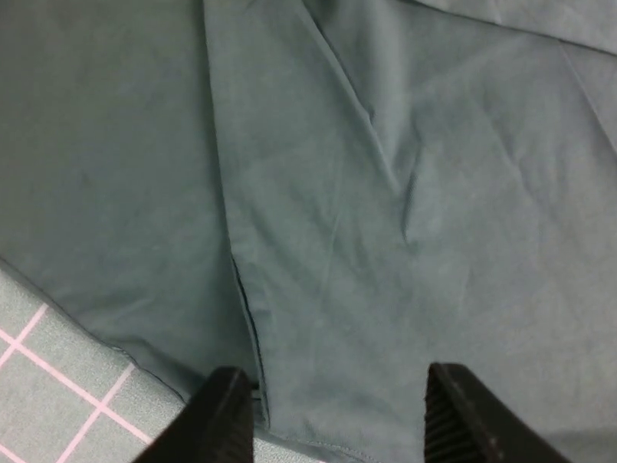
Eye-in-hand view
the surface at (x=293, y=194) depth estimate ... 31.7 cm
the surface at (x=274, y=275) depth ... 31.3 cm
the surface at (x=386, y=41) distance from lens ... 32.9 cm
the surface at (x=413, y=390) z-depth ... 31.2 cm
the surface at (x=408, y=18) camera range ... 33.1 cm
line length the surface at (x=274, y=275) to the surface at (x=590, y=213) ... 15.1 cm
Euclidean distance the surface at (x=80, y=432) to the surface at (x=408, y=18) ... 24.2 cm
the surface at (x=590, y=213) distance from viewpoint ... 32.5 cm
